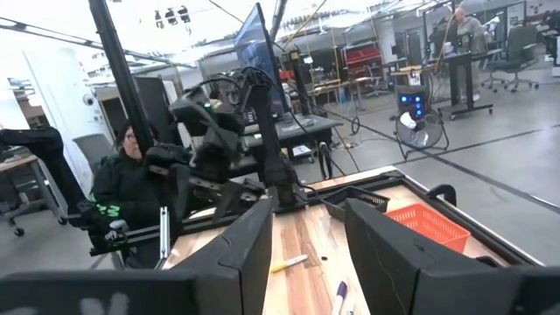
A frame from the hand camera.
1. Depth-wise, the spot at pixel 490,66 or the spot at pixel 48,252: which comes first?
the spot at pixel 48,252
2. Along the viewing direction, how far away is the spot at pixel 46,81, in feet? Round it.
11 feet
3. Range to the spot at pixel 51,267, in feet? Round it.
9 feet
4. Find the depth of the spot at pixel 515,145. [feet] Round it.
10 feet
5. Which one is farther, camera-wise: the spot at pixel 122,17 or the spot at pixel 73,68?
the spot at pixel 122,17
